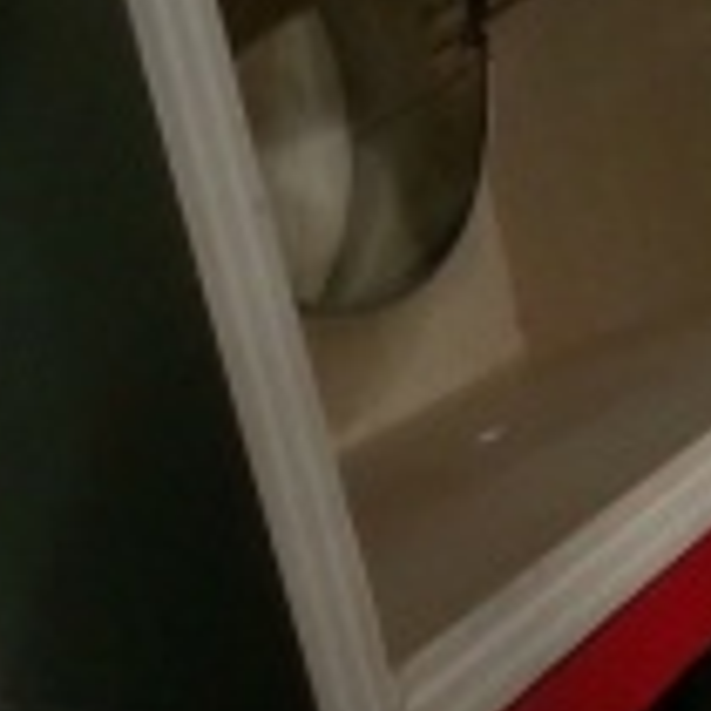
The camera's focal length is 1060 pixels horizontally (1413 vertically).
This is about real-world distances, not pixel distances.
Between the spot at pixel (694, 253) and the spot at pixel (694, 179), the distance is 0.9 centimeters.
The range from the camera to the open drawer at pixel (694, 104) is 16.6 centimeters.
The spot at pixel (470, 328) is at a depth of 18.9 centimeters.
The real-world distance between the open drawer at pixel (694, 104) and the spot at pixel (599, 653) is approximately 9.7 centimeters.
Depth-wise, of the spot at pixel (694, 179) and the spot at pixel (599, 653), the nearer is the spot at pixel (599, 653).
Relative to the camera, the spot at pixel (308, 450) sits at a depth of 7.4 centimeters.
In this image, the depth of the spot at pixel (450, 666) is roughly 8.0 centimeters.
